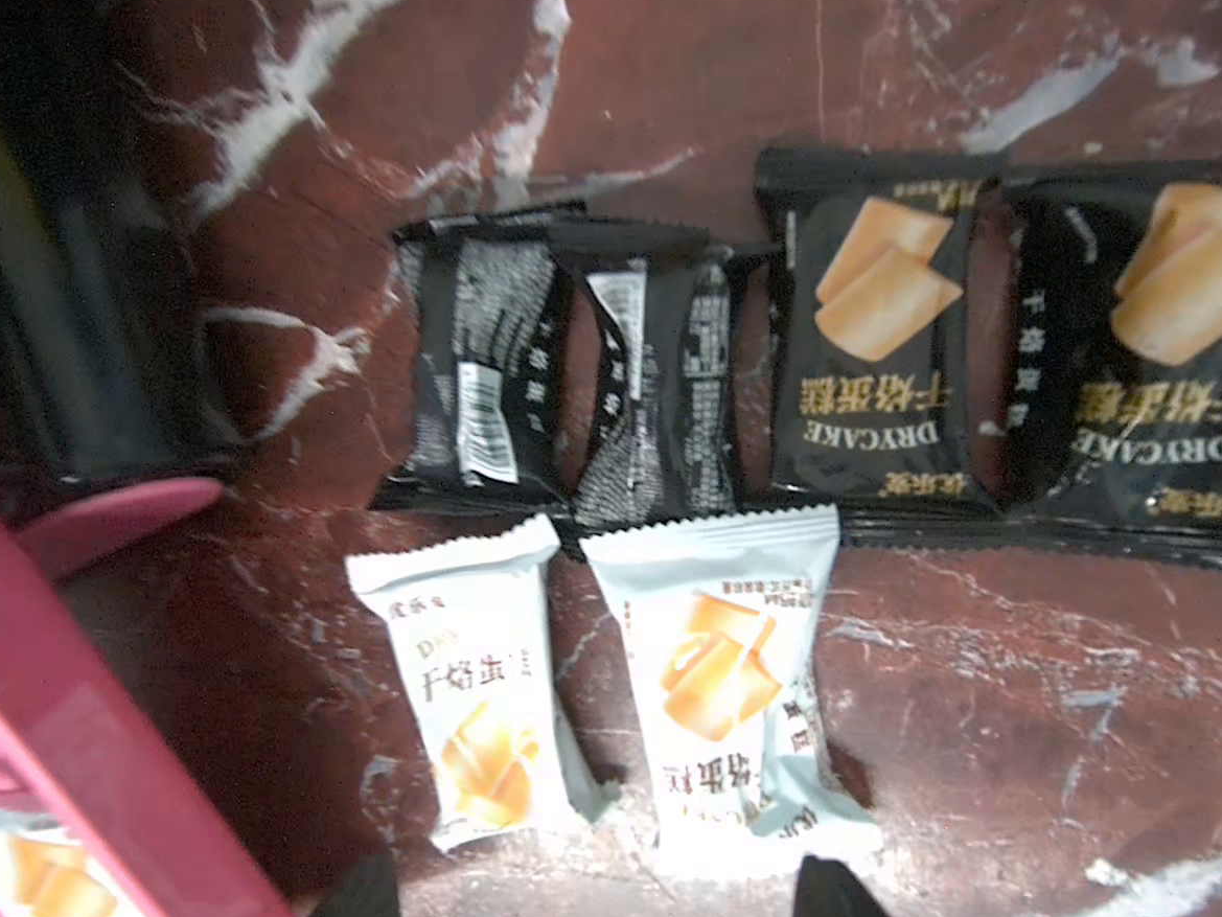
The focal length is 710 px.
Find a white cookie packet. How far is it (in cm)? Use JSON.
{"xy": [710, 588], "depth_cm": 16.1}
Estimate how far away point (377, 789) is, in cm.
21.6
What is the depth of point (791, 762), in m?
0.170
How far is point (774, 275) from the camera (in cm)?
16.9
